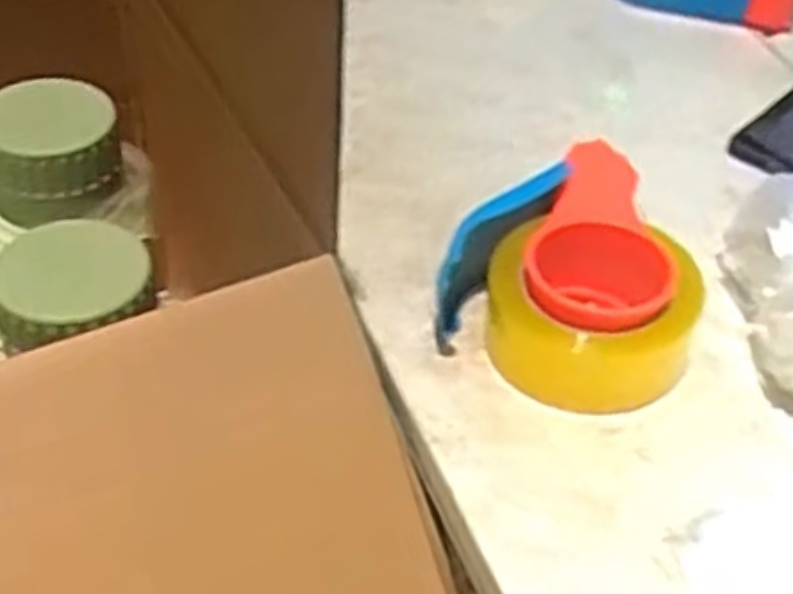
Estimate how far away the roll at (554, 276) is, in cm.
60.5
